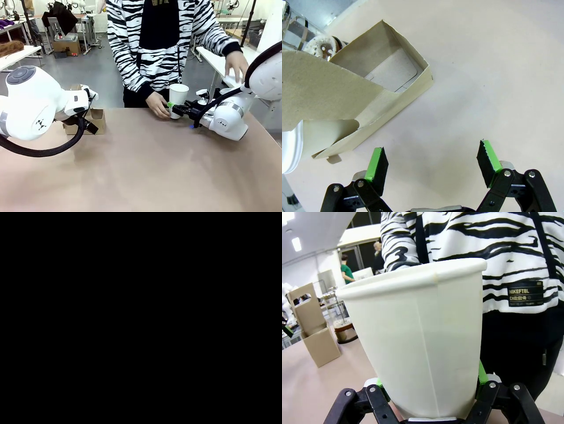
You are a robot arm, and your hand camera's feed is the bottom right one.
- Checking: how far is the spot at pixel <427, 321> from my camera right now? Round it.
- 0.07 m
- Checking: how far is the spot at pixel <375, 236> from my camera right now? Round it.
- 5.40 m
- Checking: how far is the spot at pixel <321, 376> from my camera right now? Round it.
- 0.32 m
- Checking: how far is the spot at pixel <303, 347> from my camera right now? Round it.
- 0.55 m
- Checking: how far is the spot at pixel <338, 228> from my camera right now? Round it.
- 3.45 m
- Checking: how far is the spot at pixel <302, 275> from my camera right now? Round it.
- 4.49 m
